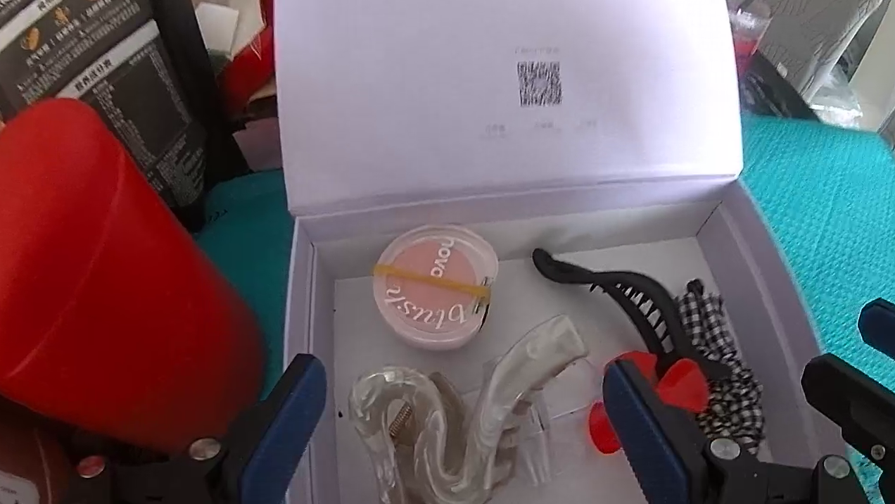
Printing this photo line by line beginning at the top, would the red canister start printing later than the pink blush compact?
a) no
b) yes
b

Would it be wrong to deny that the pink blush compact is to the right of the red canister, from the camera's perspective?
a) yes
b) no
a

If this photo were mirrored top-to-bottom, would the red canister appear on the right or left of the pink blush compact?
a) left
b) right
a

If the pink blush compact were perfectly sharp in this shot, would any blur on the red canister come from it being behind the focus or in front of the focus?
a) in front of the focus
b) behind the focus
a

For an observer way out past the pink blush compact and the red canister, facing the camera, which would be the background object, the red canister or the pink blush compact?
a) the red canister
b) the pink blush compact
a

